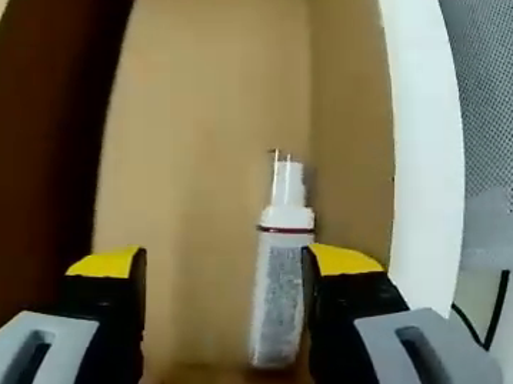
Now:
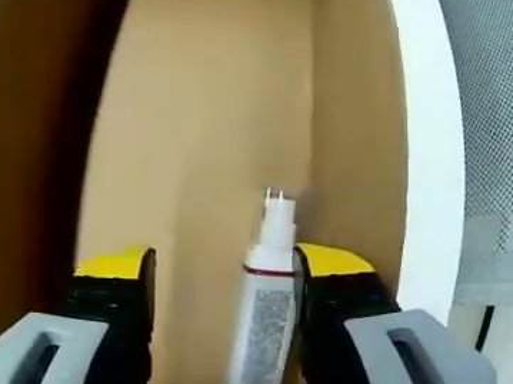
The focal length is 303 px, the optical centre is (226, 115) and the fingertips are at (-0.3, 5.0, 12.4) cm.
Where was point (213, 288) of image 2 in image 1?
[226, 256]
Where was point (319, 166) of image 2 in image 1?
[318, 140]
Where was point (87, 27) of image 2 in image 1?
[100, 15]
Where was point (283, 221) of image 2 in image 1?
[293, 182]
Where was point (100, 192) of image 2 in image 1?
[117, 171]
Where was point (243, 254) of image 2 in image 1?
[256, 216]
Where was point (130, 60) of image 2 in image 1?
[141, 45]
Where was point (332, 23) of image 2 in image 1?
[323, 3]
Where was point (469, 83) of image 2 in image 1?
[467, 56]
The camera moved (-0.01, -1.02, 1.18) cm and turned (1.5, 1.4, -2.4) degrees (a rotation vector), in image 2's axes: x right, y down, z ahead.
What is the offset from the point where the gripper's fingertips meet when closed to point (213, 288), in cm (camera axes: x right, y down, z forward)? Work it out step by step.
In image 1: (226, 256)
Lens distortion: too large to triangulate
Estimated depth ≈ 14.4 cm
Right of the camera ≈ -0.7 cm
Down from the camera ≈ 9.4 cm
Offset = (right, down, depth) - fingertips = (-0.7, 9.4, 14.4) - (-0.3, 5.0, 12.4) = (-0.4, 4.4, 2.0) cm
Would the fingertips close on that exact spot? no
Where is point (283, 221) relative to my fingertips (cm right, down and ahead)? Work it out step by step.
In image 1: (293, 182)
Lens distortion: too large to triangulate
Estimated depth ≈ 13.5 cm
Right of the camera ≈ 2.7 cm
Down from the camera ≈ 5.0 cm
Offset = (right, down, depth) - fingertips = (2.7, 5.0, 13.5) - (-0.3, 5.0, 12.4) = (3.0, 0.0, 1.1) cm
Would the fingertips close on that exact spot? maybe
